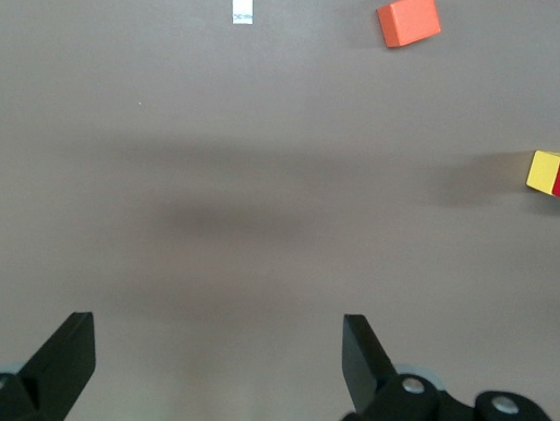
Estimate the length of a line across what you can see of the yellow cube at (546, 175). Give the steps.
Real span ≈ 5.3 cm
Edges: (541, 190), (556, 151)
Span in pixels = √((556 - 541)² + (190 - 151)²) = 42 px
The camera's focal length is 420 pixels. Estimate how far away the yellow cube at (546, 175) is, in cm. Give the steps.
Distance = focal length × real span / span in pixels = 420 × 5.3 / 42 = 53.0 cm
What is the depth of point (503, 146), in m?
0.55
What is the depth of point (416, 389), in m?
0.10
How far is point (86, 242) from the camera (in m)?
0.57
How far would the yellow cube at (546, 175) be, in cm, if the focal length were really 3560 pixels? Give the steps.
Distance = focal length × real span / span in pixels = 3560 × 5.3 / 42 = 449.2 cm
